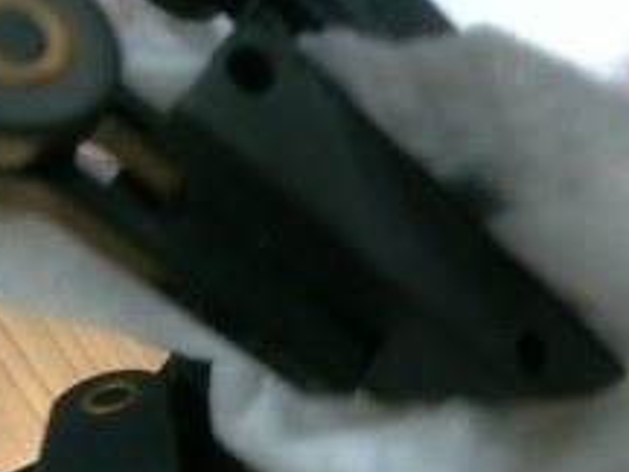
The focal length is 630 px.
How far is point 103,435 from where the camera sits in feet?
0.239

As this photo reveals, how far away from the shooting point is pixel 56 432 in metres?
0.073

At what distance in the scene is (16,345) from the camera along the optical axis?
0.160 meters

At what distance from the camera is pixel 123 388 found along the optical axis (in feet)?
0.269

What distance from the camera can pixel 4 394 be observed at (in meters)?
0.154

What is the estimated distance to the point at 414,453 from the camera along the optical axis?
0.171 feet
